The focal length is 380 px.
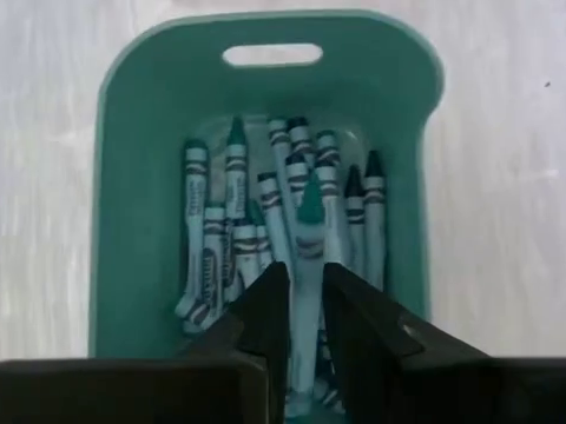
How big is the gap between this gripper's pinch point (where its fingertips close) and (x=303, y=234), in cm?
4.3

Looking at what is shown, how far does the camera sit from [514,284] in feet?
0.53

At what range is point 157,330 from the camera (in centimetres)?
13.4

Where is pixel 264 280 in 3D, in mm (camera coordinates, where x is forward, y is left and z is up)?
(92, 5, -17)

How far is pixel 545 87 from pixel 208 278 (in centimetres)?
17.1

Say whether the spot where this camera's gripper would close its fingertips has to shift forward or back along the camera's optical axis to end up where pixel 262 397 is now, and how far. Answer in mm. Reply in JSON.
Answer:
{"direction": "back", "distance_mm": 60}

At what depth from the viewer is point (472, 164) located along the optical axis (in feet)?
0.56

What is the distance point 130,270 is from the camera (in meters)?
0.12

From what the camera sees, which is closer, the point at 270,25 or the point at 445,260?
the point at 270,25

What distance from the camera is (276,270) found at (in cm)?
10.1

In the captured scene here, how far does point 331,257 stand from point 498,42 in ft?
0.42

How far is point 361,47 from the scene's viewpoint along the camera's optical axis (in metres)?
0.12

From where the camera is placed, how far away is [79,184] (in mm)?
177

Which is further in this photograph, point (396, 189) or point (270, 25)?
point (396, 189)

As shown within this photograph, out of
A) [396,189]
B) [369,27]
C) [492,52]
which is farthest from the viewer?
[492,52]

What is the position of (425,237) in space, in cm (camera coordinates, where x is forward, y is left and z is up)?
(13.0, -4.8, -0.9)

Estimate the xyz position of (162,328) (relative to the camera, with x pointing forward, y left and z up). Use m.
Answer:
(0.138, 0.045, -0.043)

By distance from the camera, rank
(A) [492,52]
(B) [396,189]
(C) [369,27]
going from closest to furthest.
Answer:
1. (C) [369,27]
2. (B) [396,189]
3. (A) [492,52]

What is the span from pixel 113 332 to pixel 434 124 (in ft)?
0.51

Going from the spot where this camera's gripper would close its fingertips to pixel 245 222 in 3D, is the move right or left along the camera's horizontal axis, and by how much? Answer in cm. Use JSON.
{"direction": "left", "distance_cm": 2.2}

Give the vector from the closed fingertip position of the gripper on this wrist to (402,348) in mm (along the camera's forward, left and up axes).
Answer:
(-48, -13, -2)

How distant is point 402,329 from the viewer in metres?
0.07

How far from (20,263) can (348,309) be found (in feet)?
0.54

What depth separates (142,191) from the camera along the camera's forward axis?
13.1cm

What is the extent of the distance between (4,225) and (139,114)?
103 millimetres

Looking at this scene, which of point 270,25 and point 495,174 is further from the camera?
point 495,174

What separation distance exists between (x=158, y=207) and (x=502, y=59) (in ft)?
0.55
